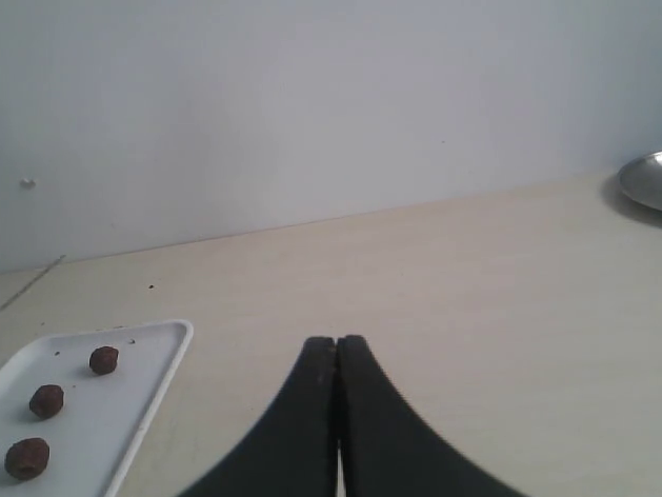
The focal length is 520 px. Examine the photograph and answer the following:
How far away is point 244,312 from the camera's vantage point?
0.535 m

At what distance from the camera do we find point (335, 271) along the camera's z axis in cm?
57.8

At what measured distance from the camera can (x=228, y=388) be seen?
1.434 feet

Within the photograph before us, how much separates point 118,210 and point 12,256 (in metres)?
0.195

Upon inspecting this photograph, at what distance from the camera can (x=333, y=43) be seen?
57.7 cm

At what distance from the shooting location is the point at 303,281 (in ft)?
1.871

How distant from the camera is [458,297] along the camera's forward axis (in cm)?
49.2

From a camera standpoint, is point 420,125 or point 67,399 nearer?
point 67,399

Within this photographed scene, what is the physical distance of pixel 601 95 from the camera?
59.1 centimetres

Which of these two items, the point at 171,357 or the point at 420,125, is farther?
the point at 420,125

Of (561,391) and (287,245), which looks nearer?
(561,391)

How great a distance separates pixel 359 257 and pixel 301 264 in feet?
0.224

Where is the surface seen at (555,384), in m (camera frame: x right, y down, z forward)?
(0.160, 0.097, 0.378)

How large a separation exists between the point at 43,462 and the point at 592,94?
63.9 cm

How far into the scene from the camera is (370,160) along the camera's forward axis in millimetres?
653

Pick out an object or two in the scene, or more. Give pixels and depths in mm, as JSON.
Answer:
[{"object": "metal dish", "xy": [650, 179], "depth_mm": 580}, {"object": "tray", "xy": [124, 393], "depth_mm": 453}]

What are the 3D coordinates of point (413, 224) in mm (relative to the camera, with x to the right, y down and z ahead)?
(102, -30, 645)

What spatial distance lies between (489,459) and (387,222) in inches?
14.45
